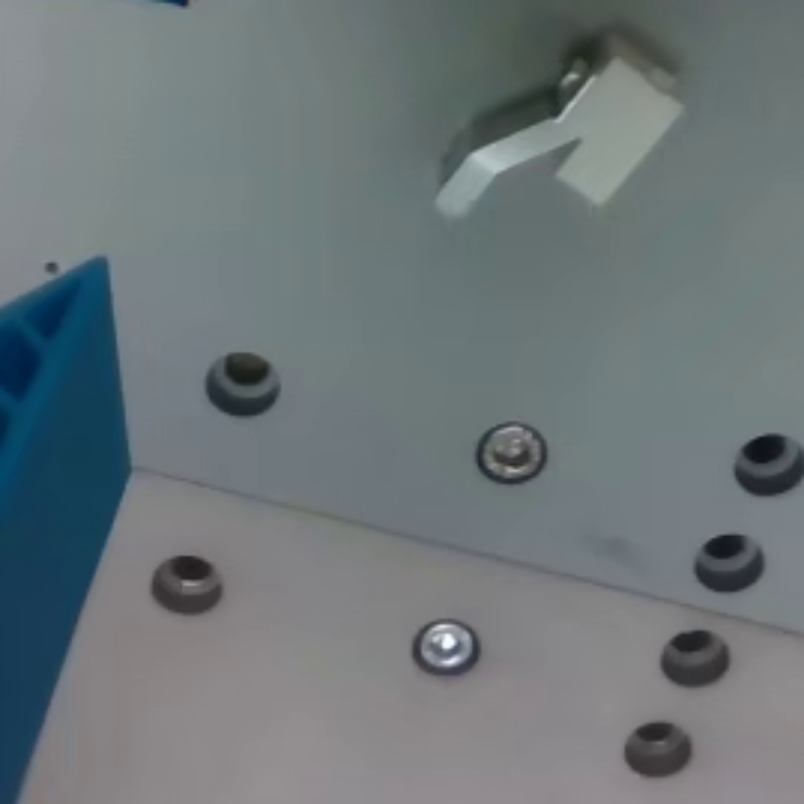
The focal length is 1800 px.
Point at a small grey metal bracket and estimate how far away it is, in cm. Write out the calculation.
Position in the image: (611, 106)
Edges: (526, 98), (596, 206)
Size in the image = √((596 − 526)² + (206 − 98)²) = 129 px
Physical size ≈ 3.0 cm
Distance = focal length × physical size / size in the image = 1800 × 3.0 / 129 = 41.9 cm
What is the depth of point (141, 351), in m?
0.44
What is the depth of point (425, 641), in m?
0.47
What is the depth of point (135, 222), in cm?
42.4
